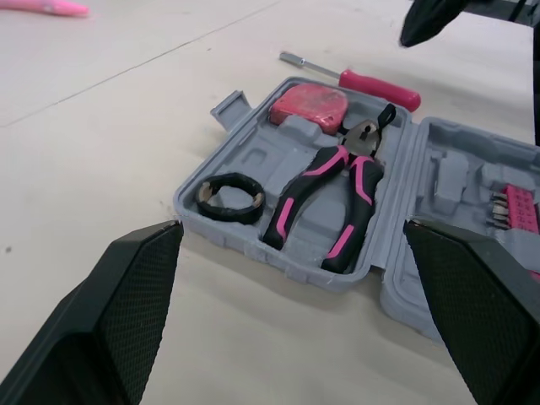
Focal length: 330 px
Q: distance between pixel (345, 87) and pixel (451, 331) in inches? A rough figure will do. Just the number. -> 13
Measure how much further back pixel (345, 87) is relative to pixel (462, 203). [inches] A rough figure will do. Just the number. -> 5
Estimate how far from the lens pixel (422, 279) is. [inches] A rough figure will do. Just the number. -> 4
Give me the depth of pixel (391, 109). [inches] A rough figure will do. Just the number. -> 10
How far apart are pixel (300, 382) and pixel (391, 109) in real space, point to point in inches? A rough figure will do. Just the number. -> 8
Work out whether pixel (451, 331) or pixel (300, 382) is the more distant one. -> pixel (300, 382)
